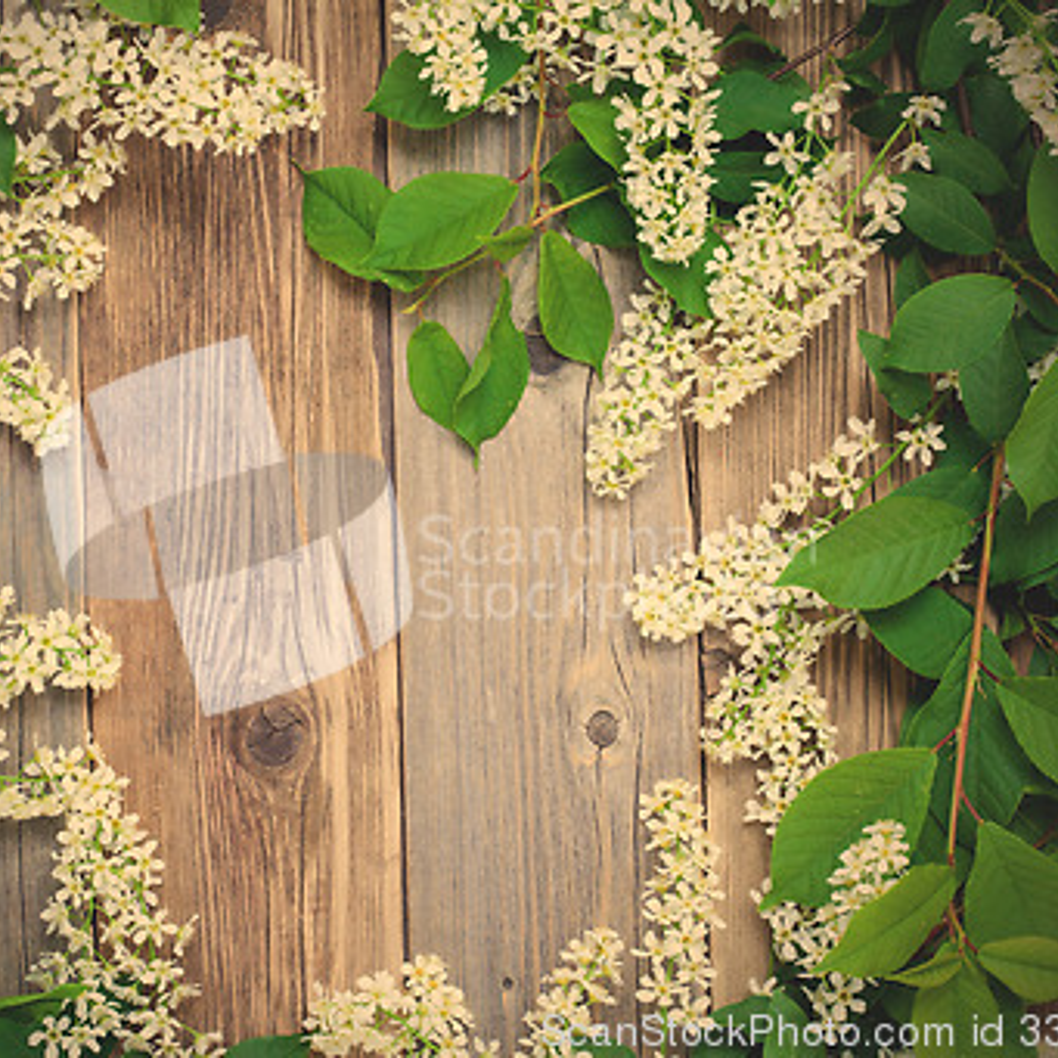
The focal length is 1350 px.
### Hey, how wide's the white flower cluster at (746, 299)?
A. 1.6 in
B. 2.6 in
A.

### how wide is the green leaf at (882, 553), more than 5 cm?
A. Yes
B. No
B.

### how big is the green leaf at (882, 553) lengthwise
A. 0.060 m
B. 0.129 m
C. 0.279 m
A.

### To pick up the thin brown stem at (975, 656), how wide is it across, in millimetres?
3 mm.

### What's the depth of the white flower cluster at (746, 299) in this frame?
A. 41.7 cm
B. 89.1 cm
A.

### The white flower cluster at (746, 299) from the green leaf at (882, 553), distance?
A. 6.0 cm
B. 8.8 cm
B.

